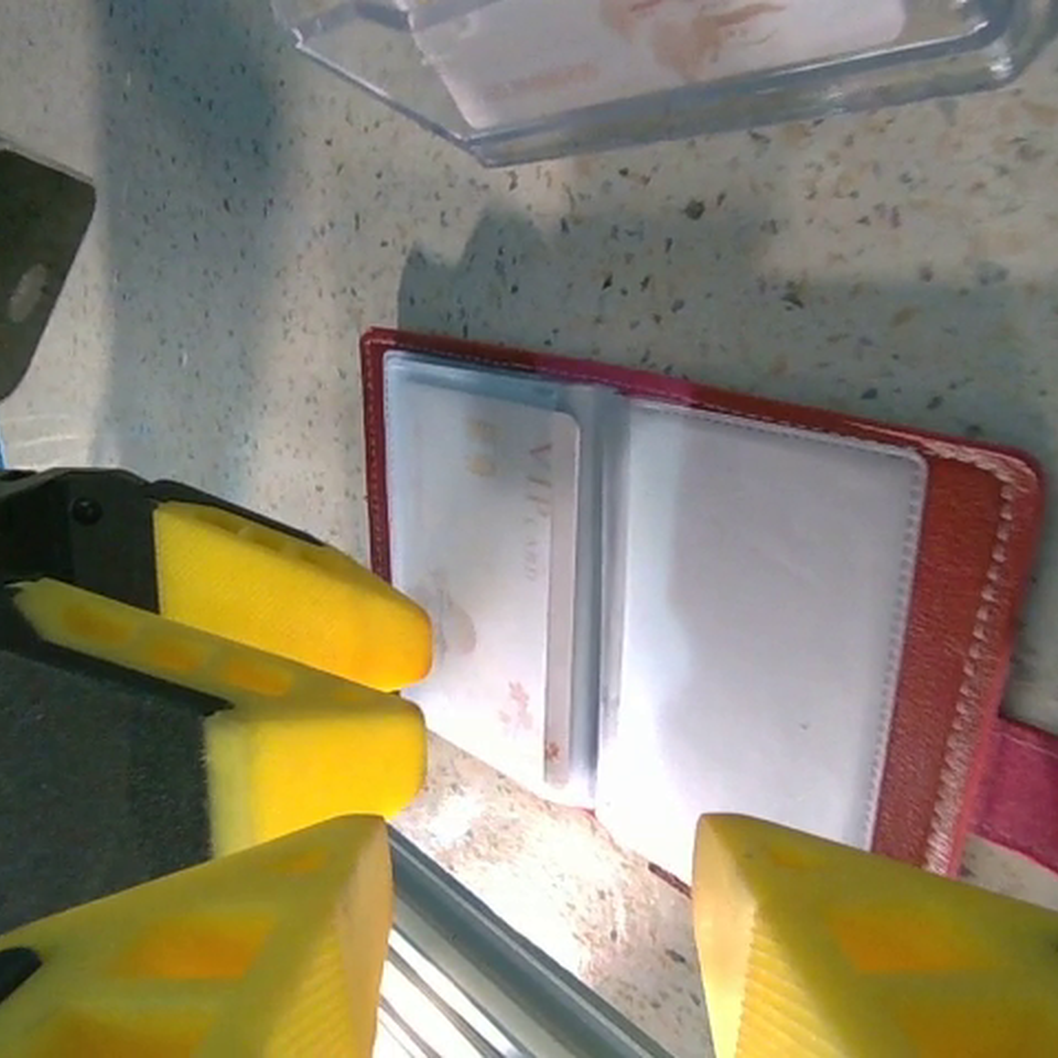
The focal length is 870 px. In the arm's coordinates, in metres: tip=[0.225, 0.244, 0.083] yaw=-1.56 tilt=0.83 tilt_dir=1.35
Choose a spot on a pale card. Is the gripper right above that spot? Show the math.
Pale card: at (635, 36)
Where the gripper would land: (844, 672)
Offset right in the picture ≈ -0.045 m
Offset up in the picture ≈ 0.098 m
Picture right, in the arm's axes = (cos(yaw), sin(yaw)) = (cos(-1.56), sin(-1.56)) = (0.011, -1.000)
Picture up, in the arm's axes = (-sin(yaw), cos(yaw)) = (1.000, 0.011)
Move = offset right · picture right + offset up · picture up = -0.045 · (0.011, -1.000) + 0.098 · (1.000, 0.011) = (0.098, 0.046) m
New position = tip + move = (0.225, 0.244) + (0.098, 0.046) = (0.323, 0.290) m
Distance to move = √(0.098² + 0.046²) = 0.108 m
Lined up (within 0.02 m)? 0.108 ≥ 0.02, so no
